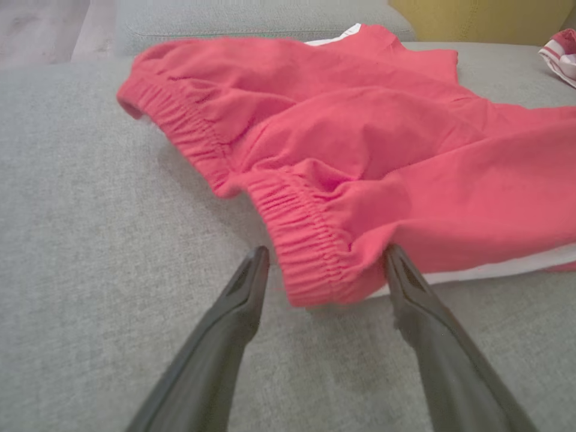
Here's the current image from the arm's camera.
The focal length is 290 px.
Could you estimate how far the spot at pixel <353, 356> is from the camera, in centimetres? Approximately 11 centimetres.
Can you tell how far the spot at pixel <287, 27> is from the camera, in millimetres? That's 492 millimetres.
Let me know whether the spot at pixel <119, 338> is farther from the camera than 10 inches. No.
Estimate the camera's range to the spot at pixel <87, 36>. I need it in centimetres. Its depth is about 133 centimetres.
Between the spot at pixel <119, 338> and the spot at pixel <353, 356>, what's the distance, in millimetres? It comes to 90 millimetres.
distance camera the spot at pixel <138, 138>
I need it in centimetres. The spot at pixel <138, 138> sits about 19 centimetres away.
